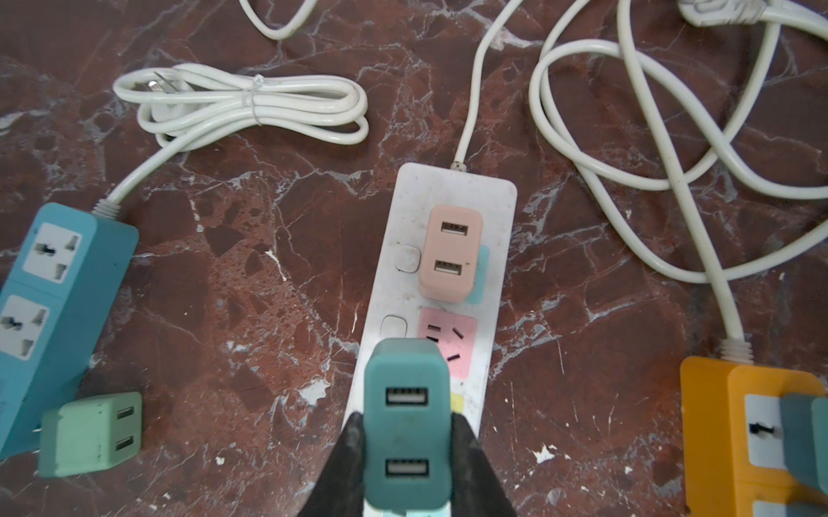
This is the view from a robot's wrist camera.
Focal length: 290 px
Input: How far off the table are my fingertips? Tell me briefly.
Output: I'd estimate 11.1 centimetres.
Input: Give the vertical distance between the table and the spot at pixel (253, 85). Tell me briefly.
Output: Its height is 2.9 centimetres.
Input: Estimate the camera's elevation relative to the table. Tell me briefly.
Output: The camera is at 21.2 centimetres.
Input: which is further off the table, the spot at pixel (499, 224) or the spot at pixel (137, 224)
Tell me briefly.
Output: It's the spot at pixel (499, 224).
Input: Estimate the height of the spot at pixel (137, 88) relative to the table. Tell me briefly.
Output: It's 3.8 centimetres up.
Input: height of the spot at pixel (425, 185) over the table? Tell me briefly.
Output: It's 3.0 centimetres up.
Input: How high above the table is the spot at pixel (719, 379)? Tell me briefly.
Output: It's 2.6 centimetres up.
